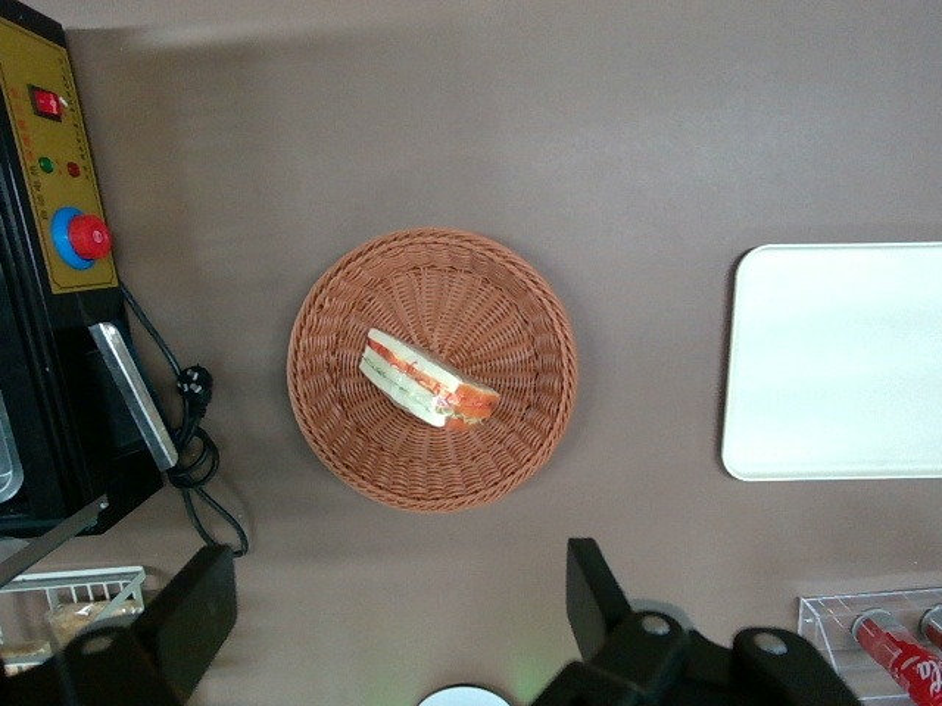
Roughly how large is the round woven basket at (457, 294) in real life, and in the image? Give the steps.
True size ≈ 28.8 cm
Opposite edges: (289, 369), (576, 369)
Apparent size = 576 - 289 = 287 px
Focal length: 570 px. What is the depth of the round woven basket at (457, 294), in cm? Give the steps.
Distance = focal length * true size / apparent size = 570 * 28.8 / 287 = 57.2 cm
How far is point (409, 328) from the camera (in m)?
0.608
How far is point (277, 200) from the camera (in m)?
0.595
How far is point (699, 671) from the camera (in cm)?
10.0
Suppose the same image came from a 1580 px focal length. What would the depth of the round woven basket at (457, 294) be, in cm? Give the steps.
Distance = focal length * true size / apparent size = 1580 * 28.8 / 287 = 158.6 cm
